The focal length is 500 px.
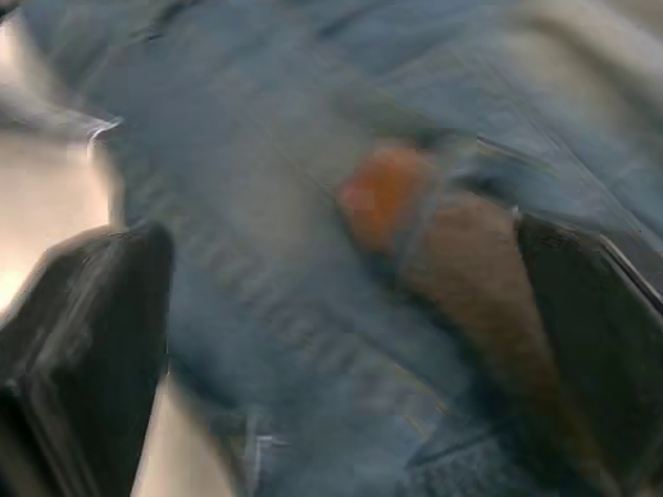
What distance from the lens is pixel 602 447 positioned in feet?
0.25

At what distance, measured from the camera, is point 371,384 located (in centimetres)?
14.4

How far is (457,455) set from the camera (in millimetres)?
127

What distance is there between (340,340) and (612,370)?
9.0 cm

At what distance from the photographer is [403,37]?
226 mm

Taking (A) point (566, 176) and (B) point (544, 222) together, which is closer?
(B) point (544, 222)

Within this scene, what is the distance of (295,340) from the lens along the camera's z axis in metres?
0.16

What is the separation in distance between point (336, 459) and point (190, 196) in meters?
0.12

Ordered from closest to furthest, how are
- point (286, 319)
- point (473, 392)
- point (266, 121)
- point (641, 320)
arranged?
point (641, 320), point (473, 392), point (286, 319), point (266, 121)

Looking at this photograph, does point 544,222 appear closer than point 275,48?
Yes

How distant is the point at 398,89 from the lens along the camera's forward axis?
0.21 m

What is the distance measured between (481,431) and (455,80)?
0.14 metres

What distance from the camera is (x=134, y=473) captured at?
73mm

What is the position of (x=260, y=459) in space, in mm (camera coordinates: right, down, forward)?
(-20, 58, 141)

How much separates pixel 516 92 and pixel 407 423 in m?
0.13

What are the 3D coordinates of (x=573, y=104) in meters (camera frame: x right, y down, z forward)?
(0.088, -0.052, 0.183)

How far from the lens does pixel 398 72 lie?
0.703 feet

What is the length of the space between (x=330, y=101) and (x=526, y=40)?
0.09m

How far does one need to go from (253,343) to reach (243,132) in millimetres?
96

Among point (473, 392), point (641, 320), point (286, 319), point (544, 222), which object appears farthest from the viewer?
point (286, 319)

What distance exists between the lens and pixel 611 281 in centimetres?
7.2

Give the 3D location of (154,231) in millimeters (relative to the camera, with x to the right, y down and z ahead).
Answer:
(-32, -3, 90)

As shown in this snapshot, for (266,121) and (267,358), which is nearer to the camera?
(267,358)
